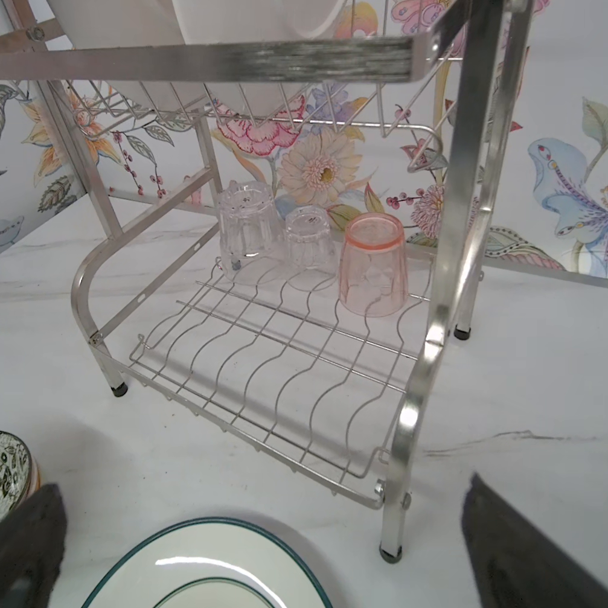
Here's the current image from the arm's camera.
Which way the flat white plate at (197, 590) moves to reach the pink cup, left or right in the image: right.
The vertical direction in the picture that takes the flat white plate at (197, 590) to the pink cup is up.
